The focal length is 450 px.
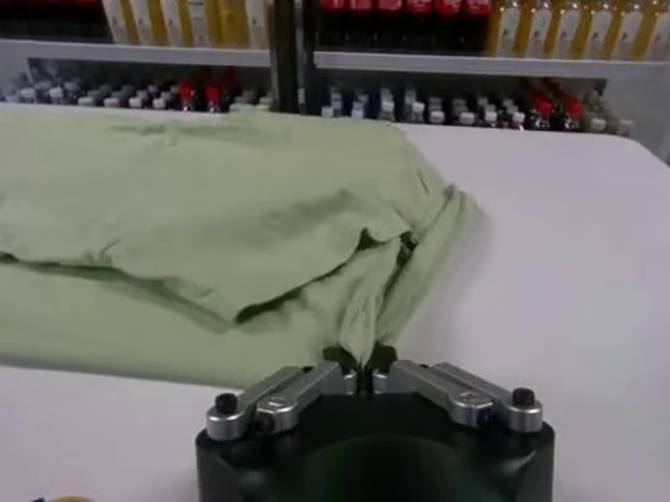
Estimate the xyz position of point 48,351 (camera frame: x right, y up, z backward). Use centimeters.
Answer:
(-14.3, -5.0, -22.6)

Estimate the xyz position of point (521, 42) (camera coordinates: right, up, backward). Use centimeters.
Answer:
(46.6, 51.8, -109.5)

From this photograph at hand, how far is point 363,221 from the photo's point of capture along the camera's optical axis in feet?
0.982

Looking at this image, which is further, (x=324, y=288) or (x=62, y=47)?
(x=62, y=47)

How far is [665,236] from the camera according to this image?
323mm

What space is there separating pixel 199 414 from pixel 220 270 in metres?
0.090

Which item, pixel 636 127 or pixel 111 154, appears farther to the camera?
pixel 636 127

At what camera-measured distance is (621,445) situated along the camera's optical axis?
0.193m

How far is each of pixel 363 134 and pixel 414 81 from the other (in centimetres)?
101.2

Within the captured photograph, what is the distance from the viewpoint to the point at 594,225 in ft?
1.100

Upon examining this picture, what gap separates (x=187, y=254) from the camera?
0.284m

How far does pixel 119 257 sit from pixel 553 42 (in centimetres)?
117.1

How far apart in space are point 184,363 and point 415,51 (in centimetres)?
108.8

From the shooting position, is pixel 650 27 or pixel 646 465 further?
pixel 650 27

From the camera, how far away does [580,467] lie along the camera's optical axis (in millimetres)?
185

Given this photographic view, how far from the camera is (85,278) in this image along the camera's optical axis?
0.285 m

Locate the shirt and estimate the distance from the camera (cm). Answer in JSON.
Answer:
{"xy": [152, 191], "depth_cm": 35.8}

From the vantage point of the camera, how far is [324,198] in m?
0.312
